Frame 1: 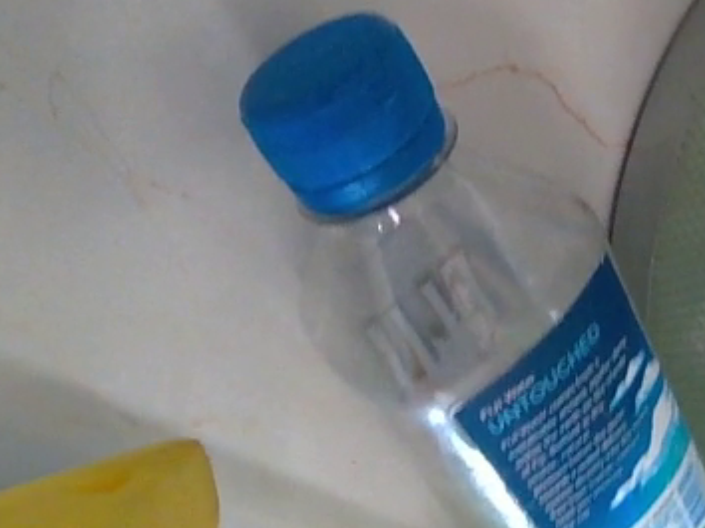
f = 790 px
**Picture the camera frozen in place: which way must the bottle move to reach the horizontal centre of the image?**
left

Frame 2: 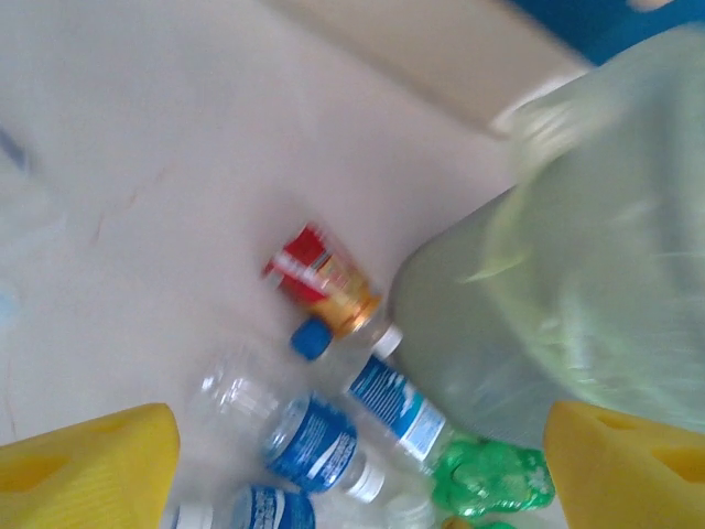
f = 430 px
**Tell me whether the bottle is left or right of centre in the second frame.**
right

